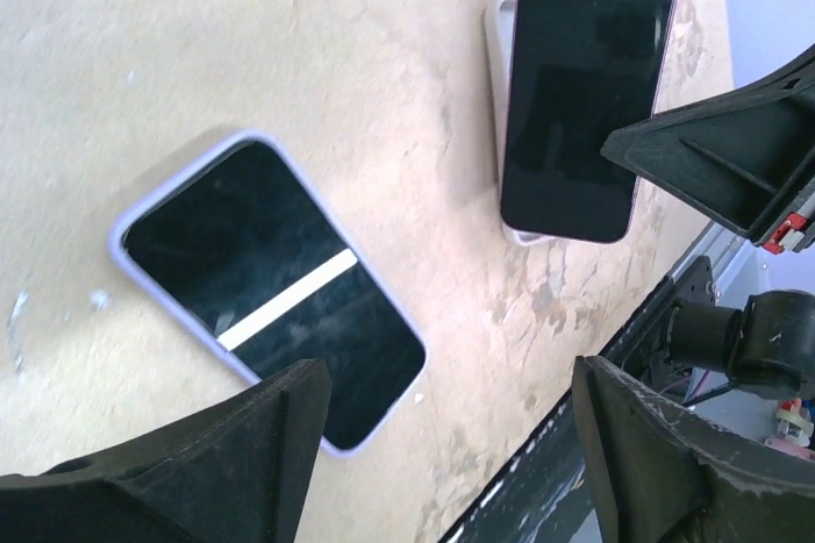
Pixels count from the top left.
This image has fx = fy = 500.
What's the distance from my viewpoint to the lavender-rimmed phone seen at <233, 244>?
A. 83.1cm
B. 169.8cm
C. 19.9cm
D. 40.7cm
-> C
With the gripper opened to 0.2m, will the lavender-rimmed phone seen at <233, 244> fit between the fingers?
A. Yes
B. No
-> A
